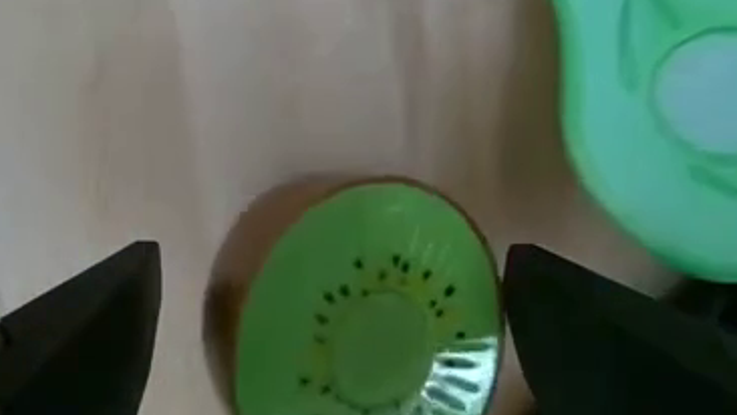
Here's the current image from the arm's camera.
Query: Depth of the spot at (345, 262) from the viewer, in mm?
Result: 102
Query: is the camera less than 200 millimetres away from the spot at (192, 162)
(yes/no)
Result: yes
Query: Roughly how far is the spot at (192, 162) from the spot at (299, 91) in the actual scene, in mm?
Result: 24
